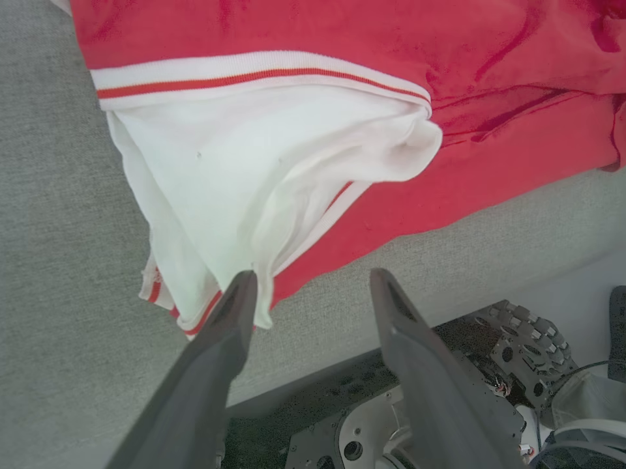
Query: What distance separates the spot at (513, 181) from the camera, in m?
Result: 0.231
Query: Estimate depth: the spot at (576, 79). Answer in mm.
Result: 219
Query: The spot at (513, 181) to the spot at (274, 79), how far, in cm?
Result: 18.5
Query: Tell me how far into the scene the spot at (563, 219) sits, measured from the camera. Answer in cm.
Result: 28.2
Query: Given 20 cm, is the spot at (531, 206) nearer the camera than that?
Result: Nope
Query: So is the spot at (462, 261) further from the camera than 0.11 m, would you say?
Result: Yep
